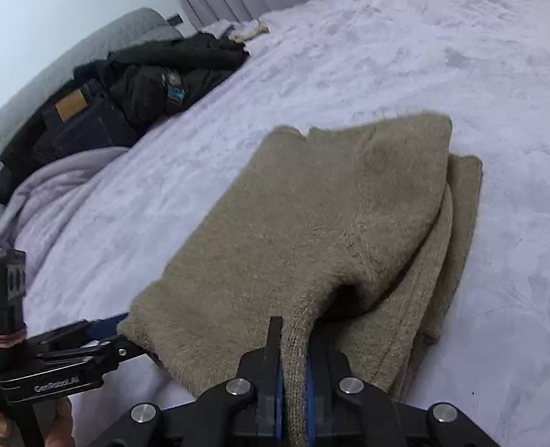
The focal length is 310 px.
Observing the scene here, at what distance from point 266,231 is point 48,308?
45.0 centimetres

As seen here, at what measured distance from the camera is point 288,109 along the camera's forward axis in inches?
16.87

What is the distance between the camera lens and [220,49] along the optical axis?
2.327 ft

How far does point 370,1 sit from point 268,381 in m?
1.02

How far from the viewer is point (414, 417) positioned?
6.4 centimetres

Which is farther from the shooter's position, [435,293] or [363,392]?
[435,293]

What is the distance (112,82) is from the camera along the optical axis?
0.67 meters

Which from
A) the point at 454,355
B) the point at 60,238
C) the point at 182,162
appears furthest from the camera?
the point at 60,238

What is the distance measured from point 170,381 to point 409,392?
17.7 centimetres

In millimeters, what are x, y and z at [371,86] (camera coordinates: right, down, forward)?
(127, -187, 368)

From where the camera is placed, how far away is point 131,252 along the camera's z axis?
385 millimetres

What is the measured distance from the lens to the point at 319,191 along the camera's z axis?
0.25 m

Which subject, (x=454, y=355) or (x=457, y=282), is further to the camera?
(x=457, y=282)

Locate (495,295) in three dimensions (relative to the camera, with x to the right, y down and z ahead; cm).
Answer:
(12.6, 3.9, 13.8)

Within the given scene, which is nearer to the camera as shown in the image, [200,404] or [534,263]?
[200,404]

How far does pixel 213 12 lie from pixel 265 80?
1.86 metres

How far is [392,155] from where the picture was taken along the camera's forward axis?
0.689 feet

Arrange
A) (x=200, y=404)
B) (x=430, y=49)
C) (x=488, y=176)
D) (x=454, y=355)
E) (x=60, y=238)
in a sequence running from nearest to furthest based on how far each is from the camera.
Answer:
1. (x=200, y=404)
2. (x=454, y=355)
3. (x=488, y=176)
4. (x=430, y=49)
5. (x=60, y=238)

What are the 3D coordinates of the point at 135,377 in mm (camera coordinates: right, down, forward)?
(-128, 134, 228)

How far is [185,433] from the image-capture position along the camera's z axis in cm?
6.4

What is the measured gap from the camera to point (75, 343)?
8.37 inches

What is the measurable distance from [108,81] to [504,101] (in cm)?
85.2

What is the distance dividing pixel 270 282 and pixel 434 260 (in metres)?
0.11
